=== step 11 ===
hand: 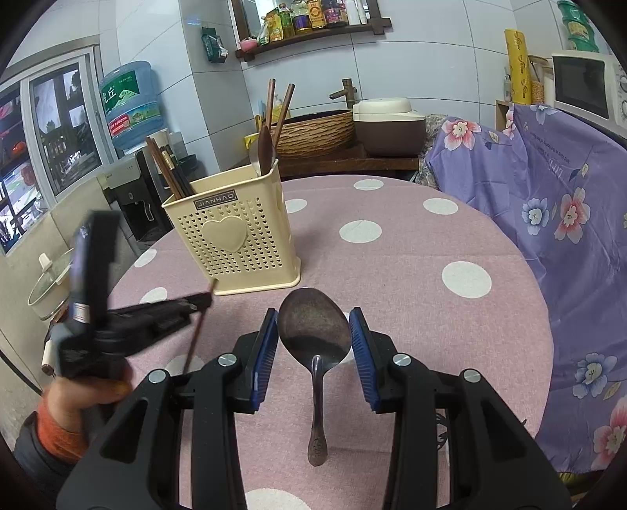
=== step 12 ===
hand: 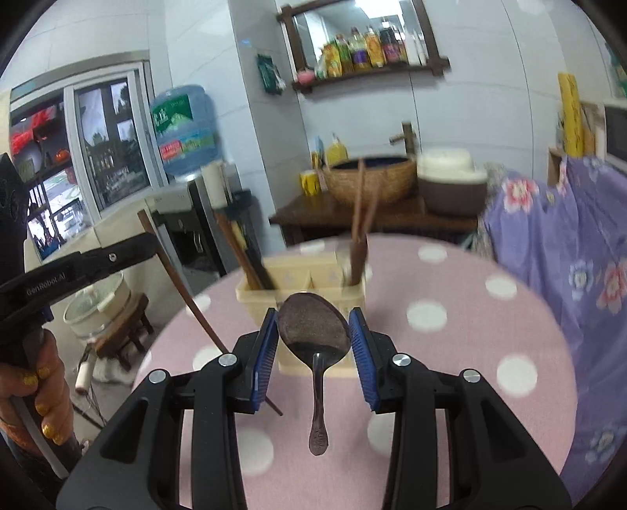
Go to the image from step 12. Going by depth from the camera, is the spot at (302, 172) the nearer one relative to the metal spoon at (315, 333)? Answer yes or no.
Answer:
No
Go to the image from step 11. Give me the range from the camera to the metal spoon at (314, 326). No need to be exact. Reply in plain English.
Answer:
Roughly 11 centimeters.
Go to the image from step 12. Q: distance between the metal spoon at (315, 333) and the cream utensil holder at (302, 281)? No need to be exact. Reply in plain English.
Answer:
I'd say 20 centimeters.
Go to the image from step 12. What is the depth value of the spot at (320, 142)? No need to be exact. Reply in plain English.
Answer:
I'd estimate 117 centimeters.
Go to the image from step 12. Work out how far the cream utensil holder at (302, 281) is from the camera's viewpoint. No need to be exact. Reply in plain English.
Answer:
Estimated at 31 centimeters.
